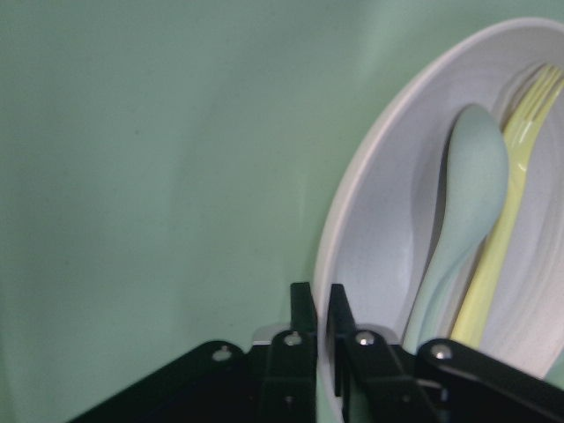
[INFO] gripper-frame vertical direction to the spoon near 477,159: Up
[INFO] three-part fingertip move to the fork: Right 9.8 centimeters / up 6.8 centimeters / forward 5.3 centimeters
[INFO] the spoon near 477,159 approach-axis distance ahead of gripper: 3.0 centimeters
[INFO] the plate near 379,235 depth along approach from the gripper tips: 2.0 centimeters
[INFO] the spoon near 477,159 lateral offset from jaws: Right 6.8 centimeters
